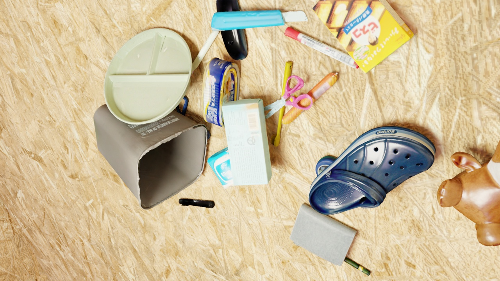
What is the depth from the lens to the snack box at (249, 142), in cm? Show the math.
Edges: (242, 99), (253, 184)
Actual size parallel to the image plane ≈ 17.7 cm
Size in the image = √((253 - 242)² + (184 - 99)²) = 86 px
Focal length ≈ 360 px
Distance from the camera = focal length × actual size / size in the image = 360 × 17.7 / 86 = 74.1 cm
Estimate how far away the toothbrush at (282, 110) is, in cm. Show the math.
Edges: (289, 61), (275, 146)
Actual size parallel to the image plane ≈ 17.5 cm
Size in the image = √((289 - 275)² + (146 - 61)²) = 86 px
Distance from the camera = focal length × actual size / size in the image = 360 × 17.5 / 86 = 73.3 cm
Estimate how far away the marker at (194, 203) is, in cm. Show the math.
Edges: (178, 201), (214, 204)
Actual size parallel to the image plane ≈ 10.4 cm
Size in the image = √((214 - 178)² + (204 - 201)²) = 36 px
Distance from the camera = focal length × actual size / size in the image = 360 × 10.4 / 36 = 104.0 cm
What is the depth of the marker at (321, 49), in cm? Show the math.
Edges: (285, 31), (358, 66)
Actual size parallel to the image plane ≈ 14.1 cm
Size in the image = √((358 - 285)² + (66 - 31)²) = 81 px
Distance from the camera = focal length × actual size / size in the image = 360 × 14.1 / 81 = 62.7 cm
